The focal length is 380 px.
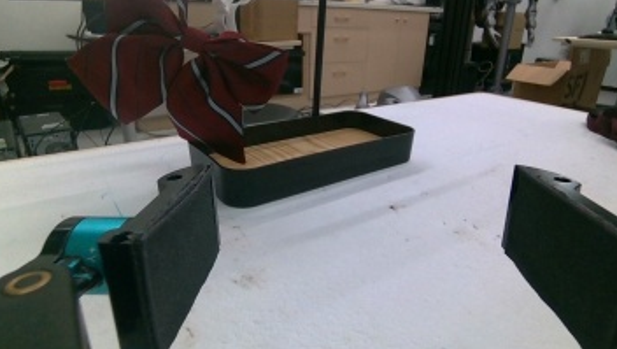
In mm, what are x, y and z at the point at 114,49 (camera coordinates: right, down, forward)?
(-132, -85, 264)

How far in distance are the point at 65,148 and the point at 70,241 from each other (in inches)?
65.19

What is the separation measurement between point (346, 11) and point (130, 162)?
2.798m

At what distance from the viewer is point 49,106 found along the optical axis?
7.804 ft

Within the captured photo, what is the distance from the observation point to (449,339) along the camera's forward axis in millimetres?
170

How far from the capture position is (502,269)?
21.7 centimetres

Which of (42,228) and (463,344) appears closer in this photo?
(463,344)

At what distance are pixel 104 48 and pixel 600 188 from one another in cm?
41.2

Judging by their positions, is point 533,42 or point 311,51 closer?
point 311,51

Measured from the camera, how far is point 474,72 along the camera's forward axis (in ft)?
10.738

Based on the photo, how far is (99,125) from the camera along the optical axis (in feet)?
8.345

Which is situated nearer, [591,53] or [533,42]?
[591,53]

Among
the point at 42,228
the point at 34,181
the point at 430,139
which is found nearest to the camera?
the point at 42,228

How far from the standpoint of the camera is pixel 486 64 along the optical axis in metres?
3.298

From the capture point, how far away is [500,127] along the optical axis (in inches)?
19.56

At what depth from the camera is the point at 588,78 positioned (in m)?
2.143

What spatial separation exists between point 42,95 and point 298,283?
2713 mm

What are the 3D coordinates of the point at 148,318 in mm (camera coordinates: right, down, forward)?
(-28, 25, 67)

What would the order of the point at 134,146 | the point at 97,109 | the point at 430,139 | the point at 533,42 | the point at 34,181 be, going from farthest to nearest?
the point at 533,42
the point at 97,109
the point at 430,139
the point at 134,146
the point at 34,181

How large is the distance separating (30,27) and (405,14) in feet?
8.945

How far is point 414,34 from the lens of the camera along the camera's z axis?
3.319 metres

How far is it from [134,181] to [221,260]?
0.143m

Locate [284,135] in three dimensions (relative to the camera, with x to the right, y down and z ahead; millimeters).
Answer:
(-24, -40, 394)
